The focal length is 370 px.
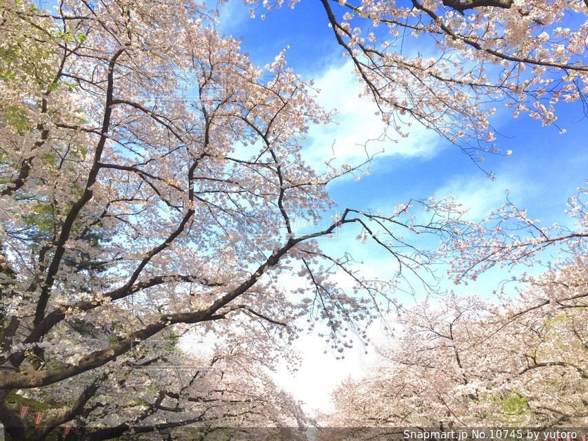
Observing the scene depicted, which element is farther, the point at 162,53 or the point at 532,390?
the point at 532,390

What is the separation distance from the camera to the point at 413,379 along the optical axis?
12.0 metres

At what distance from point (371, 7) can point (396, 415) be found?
13.7 metres

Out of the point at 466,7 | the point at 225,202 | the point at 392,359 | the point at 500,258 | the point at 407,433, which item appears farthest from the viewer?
the point at 392,359

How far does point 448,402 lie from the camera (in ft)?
33.8

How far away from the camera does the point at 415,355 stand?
13.4 meters

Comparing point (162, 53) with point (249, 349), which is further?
point (249, 349)

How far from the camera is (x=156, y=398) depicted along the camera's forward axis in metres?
11.5

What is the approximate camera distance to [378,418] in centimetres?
1425

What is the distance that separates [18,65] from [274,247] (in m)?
4.85

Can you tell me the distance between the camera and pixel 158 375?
452 inches

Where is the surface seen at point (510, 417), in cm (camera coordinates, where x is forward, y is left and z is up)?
(837, -493, -449)

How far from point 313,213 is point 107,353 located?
4339mm

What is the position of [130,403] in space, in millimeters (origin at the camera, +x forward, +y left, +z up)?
(11766, 5238, -5867)

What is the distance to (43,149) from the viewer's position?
8.12 meters

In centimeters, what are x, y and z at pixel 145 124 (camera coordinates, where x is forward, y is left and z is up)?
(872, 352, 228)

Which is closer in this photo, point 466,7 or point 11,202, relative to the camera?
point 466,7

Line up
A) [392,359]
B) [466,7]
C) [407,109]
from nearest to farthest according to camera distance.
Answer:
1. [466,7]
2. [407,109]
3. [392,359]

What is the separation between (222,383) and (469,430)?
966 cm

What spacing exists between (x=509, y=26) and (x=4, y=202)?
28.2 ft

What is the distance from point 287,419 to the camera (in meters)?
15.7

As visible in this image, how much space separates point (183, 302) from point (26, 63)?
626 cm

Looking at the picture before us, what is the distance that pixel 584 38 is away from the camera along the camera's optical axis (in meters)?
4.05
